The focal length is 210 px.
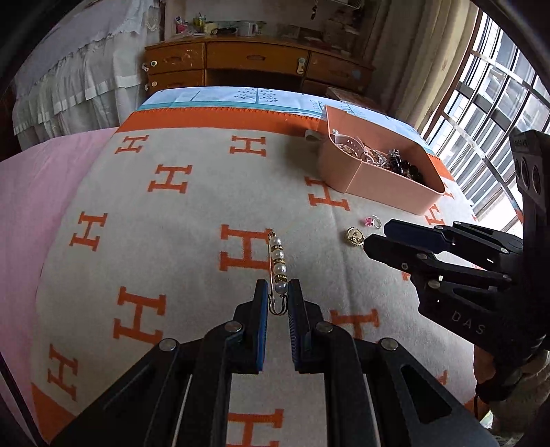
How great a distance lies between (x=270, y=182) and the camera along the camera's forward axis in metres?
0.220

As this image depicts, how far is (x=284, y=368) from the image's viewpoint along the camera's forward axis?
0.127m

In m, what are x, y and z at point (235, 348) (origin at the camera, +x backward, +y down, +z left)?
(-0.073, 0.045, 0.015)

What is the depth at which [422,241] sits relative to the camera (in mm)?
138

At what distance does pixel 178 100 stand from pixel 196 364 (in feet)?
1.406

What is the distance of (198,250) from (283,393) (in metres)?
0.130

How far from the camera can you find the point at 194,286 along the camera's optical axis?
0.493 ft

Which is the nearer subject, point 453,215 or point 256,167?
point 256,167

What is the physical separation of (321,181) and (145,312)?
220mm

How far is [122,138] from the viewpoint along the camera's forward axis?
239mm

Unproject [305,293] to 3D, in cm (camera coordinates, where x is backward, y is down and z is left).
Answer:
(-16.0, 4.7, -2.5)

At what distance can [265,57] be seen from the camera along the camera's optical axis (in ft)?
2.430

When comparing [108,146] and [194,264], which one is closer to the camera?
[194,264]

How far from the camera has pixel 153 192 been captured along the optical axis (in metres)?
0.193

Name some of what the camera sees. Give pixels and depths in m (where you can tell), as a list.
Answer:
- window (498, 102)
- H-pattern blanket (192, 220): 0.181 m
- pink sheet (31, 192)
- wooden desk (240, 65): 0.777 m

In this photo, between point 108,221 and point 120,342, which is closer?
point 120,342

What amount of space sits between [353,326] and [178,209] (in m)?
0.186

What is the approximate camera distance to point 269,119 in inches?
11.76
